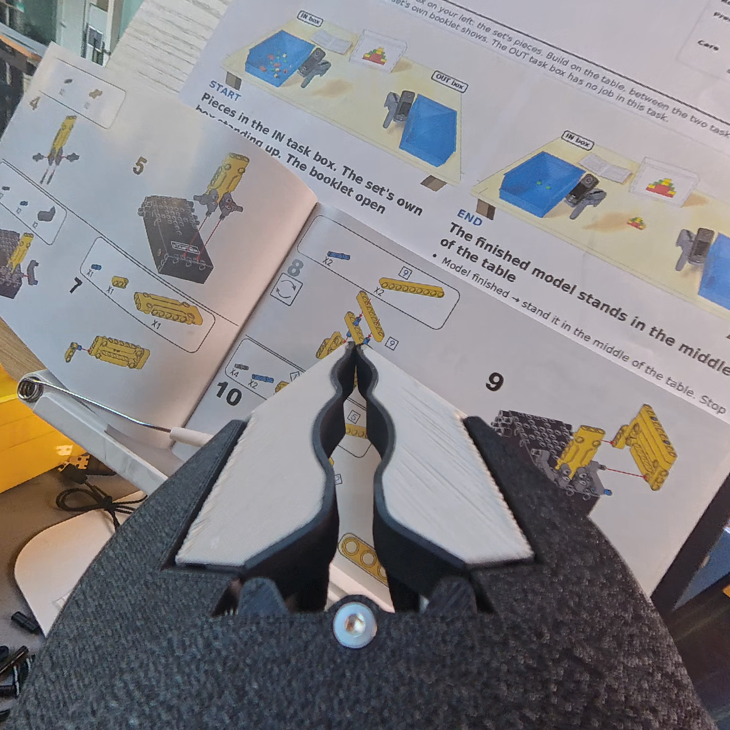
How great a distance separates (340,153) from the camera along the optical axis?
0.170m

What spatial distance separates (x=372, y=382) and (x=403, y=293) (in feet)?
0.184

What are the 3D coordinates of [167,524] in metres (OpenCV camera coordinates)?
(-0.037, 0.030, 0.067)

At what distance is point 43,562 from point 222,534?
10.90 inches

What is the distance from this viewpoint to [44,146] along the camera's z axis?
187mm

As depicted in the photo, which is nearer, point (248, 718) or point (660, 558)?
point (248, 718)

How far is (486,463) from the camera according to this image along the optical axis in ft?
0.271

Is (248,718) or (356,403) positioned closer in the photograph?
(248,718)

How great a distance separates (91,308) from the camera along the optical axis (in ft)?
0.527

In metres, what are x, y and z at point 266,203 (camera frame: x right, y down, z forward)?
(-0.040, -0.064, 0.153)

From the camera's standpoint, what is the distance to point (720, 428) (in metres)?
0.137

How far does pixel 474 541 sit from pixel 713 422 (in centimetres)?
12.9

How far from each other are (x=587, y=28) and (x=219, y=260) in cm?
18.3

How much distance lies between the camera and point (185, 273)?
15.3 centimetres

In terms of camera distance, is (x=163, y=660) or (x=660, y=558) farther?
(x=660, y=558)

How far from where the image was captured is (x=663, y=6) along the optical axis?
6.64 inches

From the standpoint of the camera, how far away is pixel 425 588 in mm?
69

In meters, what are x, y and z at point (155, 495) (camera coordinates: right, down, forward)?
(-0.042, 0.026, 0.073)

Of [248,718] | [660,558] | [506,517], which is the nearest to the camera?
[248,718]

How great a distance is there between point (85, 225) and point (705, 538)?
28.1 cm

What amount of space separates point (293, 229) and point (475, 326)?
8.7 centimetres

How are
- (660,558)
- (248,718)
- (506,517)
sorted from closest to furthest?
(248,718) → (506,517) → (660,558)

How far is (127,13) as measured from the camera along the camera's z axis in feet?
15.032
